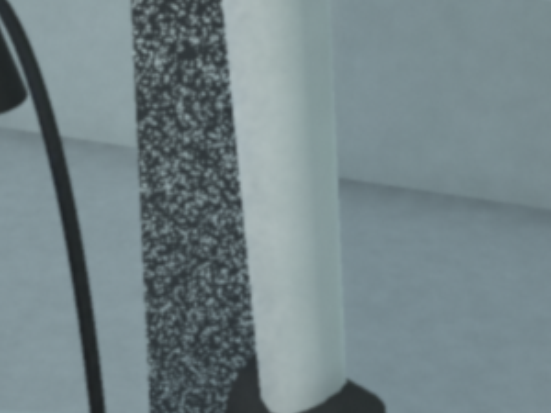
depth of pixel (90, 382)
A) 0.667 m
B) 1.141 m
Answer: A)
What's the camera's distance to pixel (2, 87)?
A) 1.419 m
B) 0.451 m
C) 2.517 m
D) 0.800 m
Answer: D)
Quick check: how far is pixel (390, 369) from pixel (24, 333)?
A) 0.454 m
B) 0.127 m
C) 0.860 m
D) 0.240 m
Answer: C)
Figure out whether pixel (327, 24) or pixel (24, 333) is nearer the camera.
A) pixel (327, 24)
B) pixel (24, 333)
Answer: A)
whats closer to the camera pixel (390, 369) or pixel (61, 195)
A) pixel (390, 369)
B) pixel (61, 195)
Answer: B)
what is distance between pixel (261, 250) and pixel (2, 87)
A) 1.700 m
B) 0.792 m
C) 0.369 m
Answer: C)
